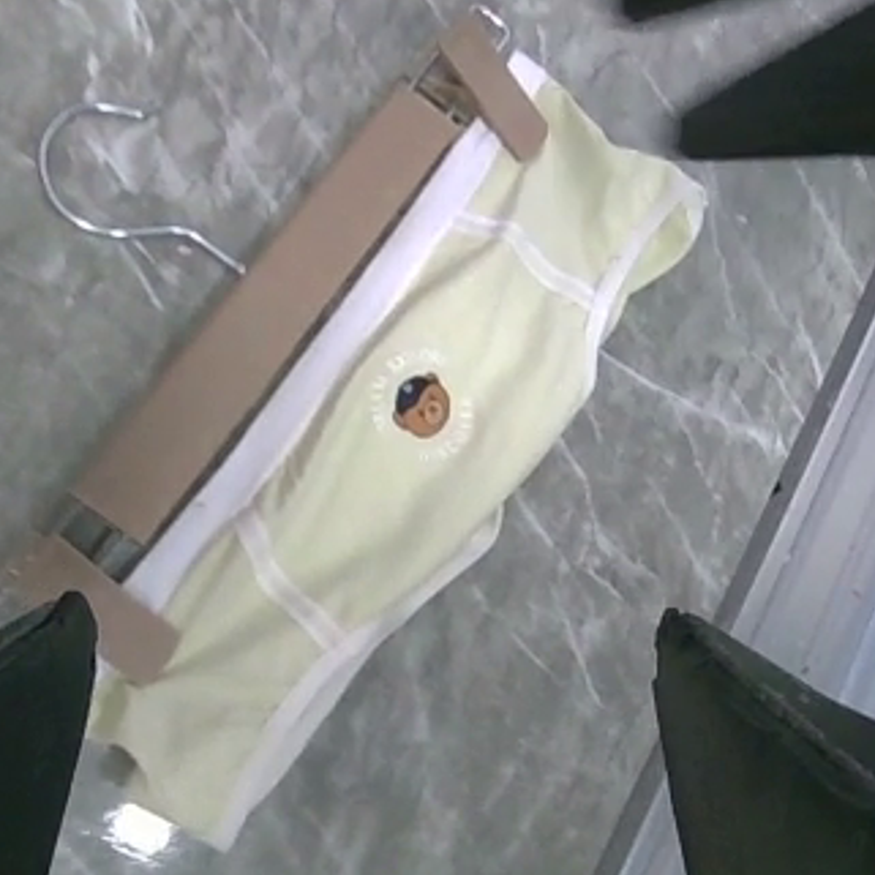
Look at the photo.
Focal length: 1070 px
The horizontal direction the metal hook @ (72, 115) must move in the image to reach the cream cloth @ (448, 374) is right.
The answer for where the metal hook is vertically in the image relative to the cream cloth @ (448, 374) is up.
